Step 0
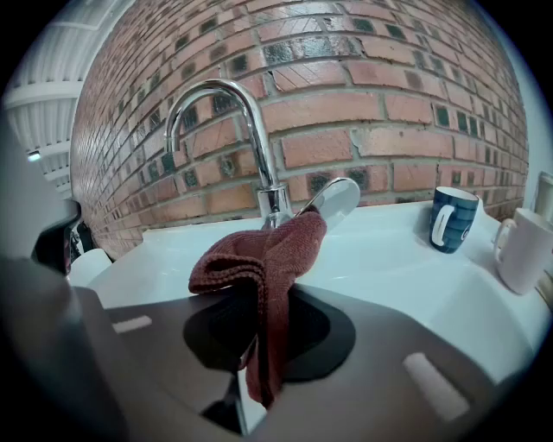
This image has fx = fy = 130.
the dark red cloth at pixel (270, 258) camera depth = 88 mm
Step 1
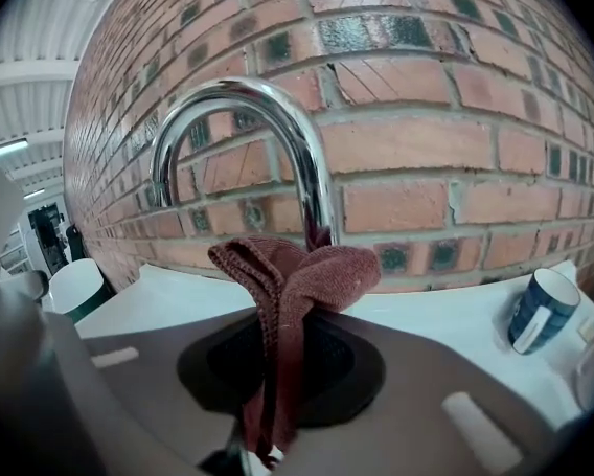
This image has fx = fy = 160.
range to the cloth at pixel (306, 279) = 87 mm
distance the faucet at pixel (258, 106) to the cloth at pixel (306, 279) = 100 mm
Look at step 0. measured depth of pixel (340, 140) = 177 mm
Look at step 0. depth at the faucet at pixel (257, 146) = 138 mm
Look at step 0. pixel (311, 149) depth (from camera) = 192 mm
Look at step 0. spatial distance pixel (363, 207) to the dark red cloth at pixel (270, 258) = 209 mm
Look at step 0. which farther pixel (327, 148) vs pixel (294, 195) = pixel (294, 195)
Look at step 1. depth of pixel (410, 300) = 172 mm
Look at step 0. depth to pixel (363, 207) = 211 mm
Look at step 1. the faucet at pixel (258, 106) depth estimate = 69 mm
